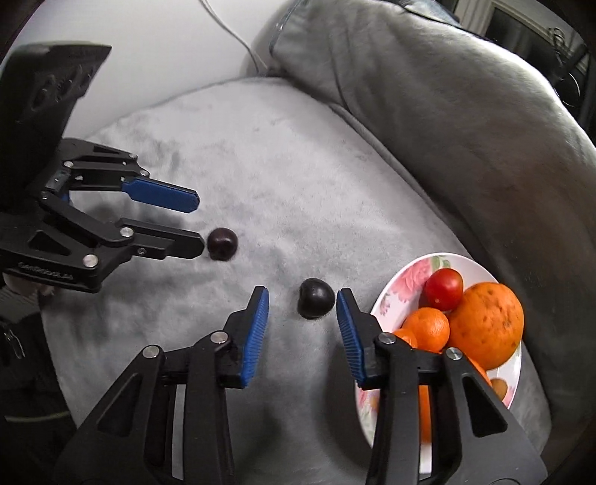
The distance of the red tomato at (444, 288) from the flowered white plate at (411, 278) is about 3 centimeters.
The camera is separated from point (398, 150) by 25 centimeters.
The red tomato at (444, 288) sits 14 centimeters from the camera.
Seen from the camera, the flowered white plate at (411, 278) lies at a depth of 15 centimeters.
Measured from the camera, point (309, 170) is 23 centimeters away.
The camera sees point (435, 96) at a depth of 17 centimeters.
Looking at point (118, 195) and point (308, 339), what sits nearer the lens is point (308, 339).
